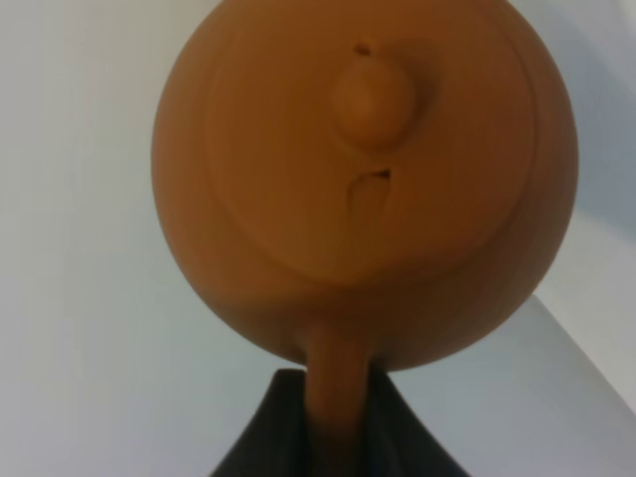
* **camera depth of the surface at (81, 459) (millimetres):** 355
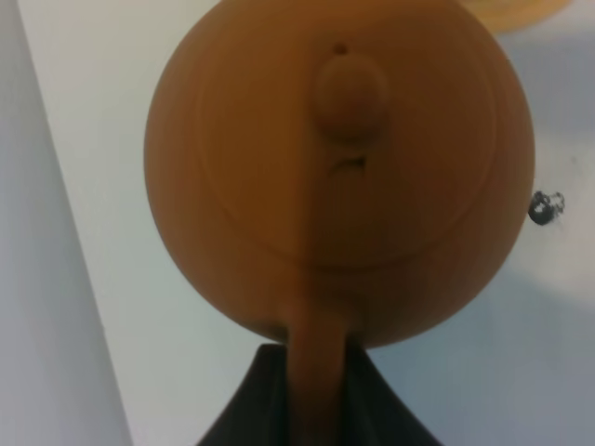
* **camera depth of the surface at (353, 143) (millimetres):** 98
